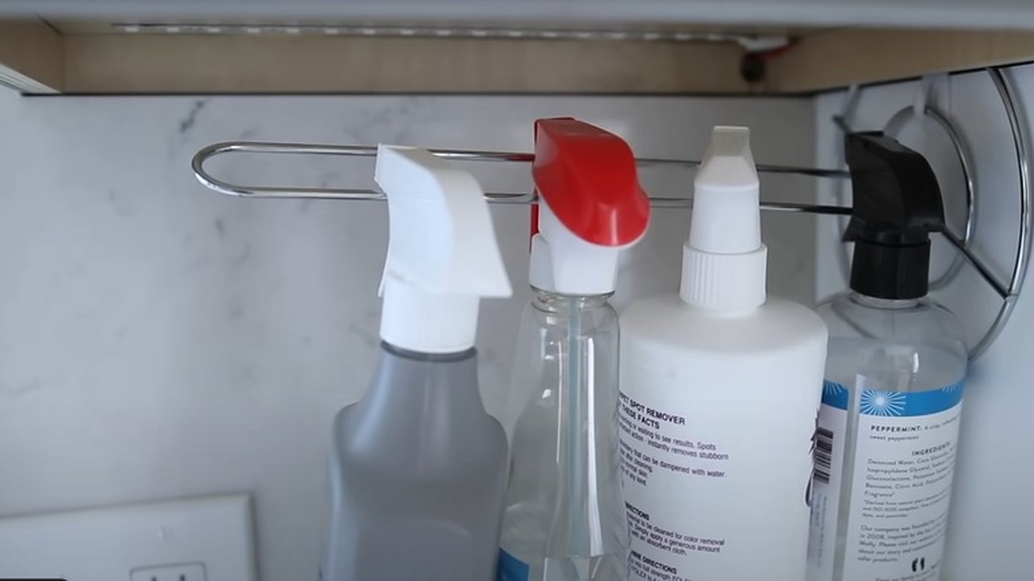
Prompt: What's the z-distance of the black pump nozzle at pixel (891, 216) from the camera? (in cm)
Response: It's roughly 65.9 centimetres from the lens.

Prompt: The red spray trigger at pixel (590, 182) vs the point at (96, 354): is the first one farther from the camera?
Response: no

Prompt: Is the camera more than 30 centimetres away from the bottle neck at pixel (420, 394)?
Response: yes

